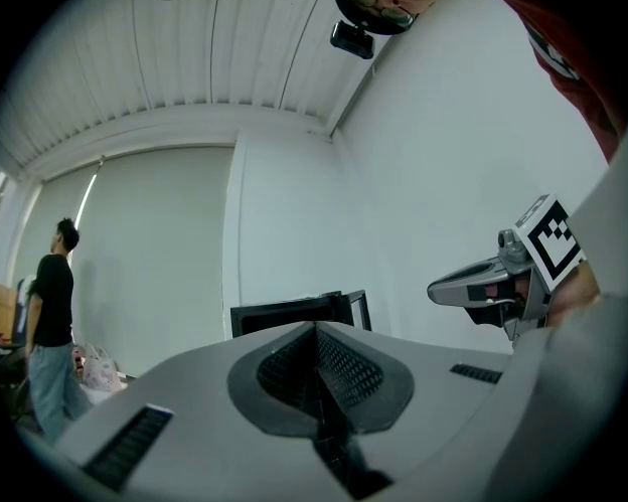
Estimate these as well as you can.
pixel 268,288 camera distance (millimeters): 966
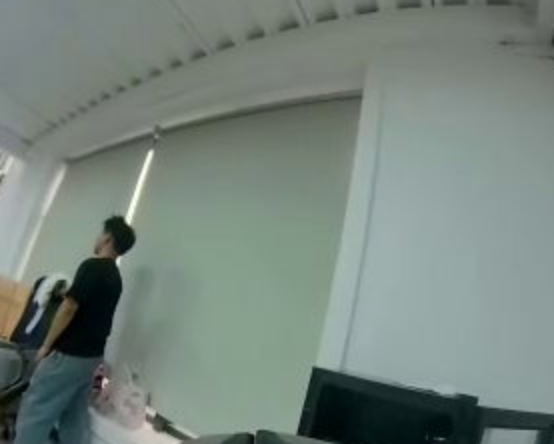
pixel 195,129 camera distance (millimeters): 2538
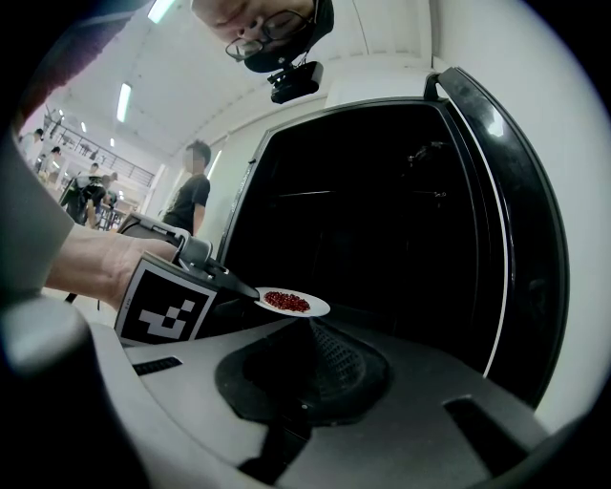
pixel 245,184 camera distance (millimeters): 251
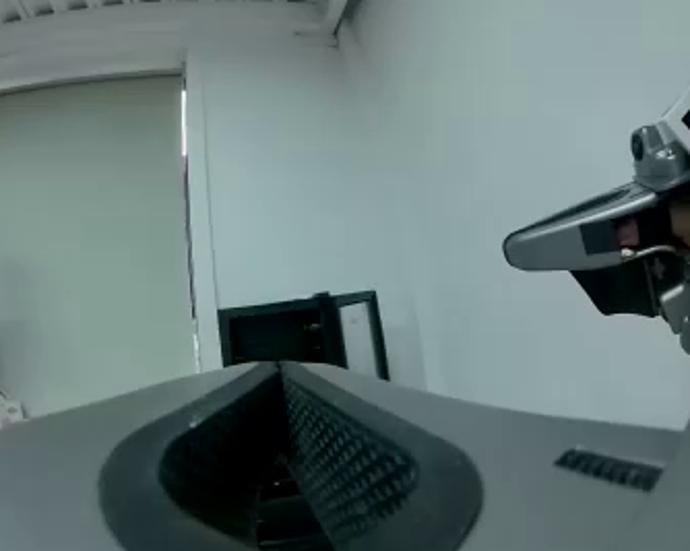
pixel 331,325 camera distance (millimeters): 1173
